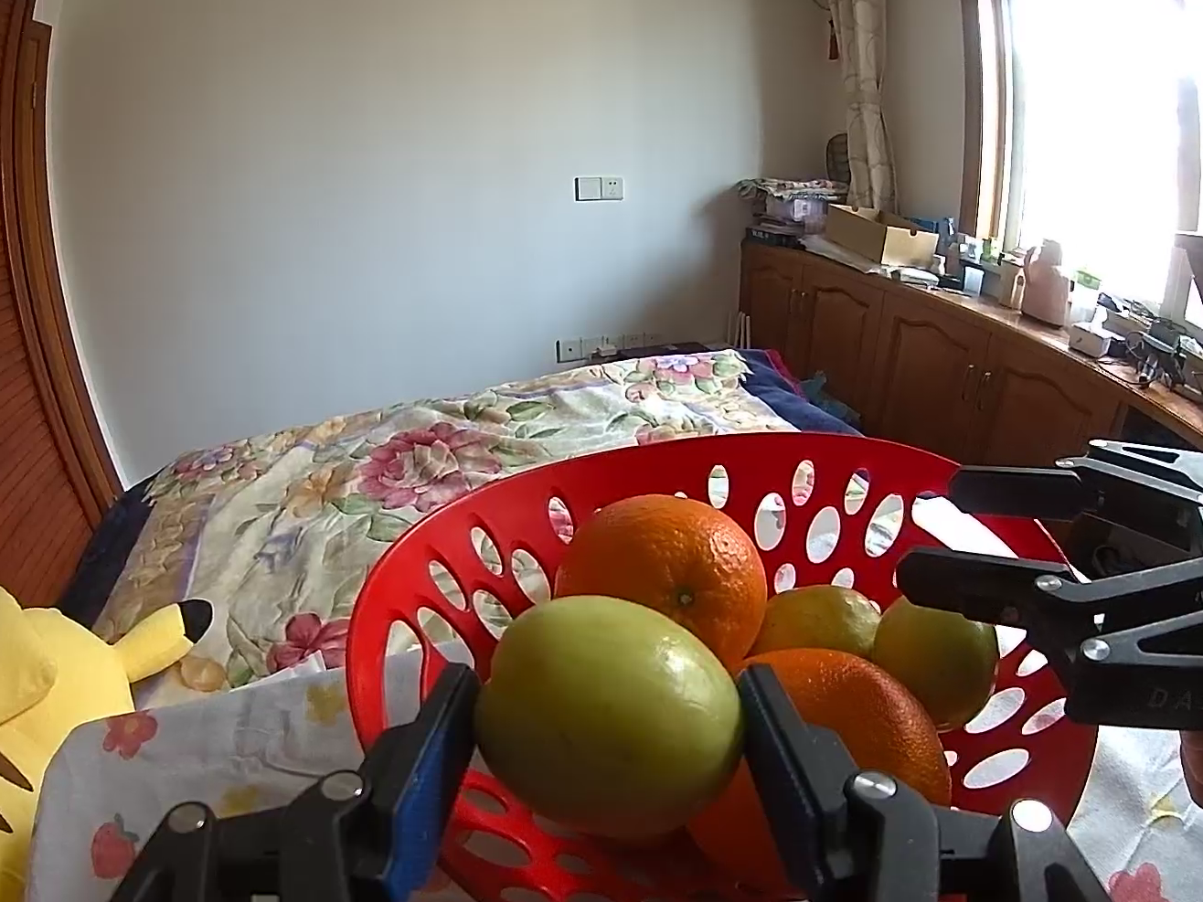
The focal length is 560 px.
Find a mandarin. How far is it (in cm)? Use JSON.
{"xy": [664, 554], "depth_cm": 17.5}
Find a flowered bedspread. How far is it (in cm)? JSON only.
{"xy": [273, 525], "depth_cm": 80.9}
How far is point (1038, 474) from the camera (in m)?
0.155
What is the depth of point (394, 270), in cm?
158.6
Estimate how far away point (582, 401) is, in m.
1.145
